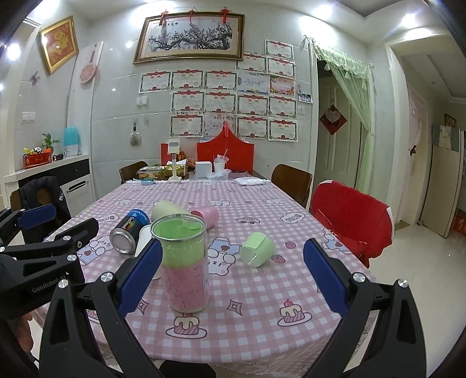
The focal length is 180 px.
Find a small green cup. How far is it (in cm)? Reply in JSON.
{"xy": [258, 249], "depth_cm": 31.1}
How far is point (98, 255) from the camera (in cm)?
30.2
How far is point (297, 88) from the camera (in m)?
1.399
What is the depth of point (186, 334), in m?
0.176
